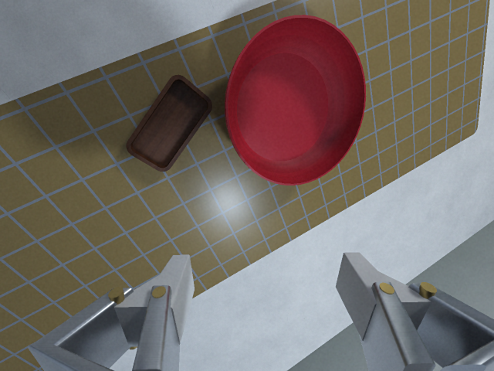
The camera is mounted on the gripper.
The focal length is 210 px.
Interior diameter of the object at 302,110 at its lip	0.119 m
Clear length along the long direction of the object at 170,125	0.065 m
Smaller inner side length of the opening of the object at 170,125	0.030 m
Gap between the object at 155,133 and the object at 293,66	0.013 m
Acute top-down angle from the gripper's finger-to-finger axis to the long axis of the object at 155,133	51°
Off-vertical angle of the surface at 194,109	90°
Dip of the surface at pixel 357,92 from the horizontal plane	81°
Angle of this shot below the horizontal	64°
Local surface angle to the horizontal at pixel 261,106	0°
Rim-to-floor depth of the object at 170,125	0.008 m
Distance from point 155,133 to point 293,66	0.128 m
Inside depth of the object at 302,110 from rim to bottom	0.028 m
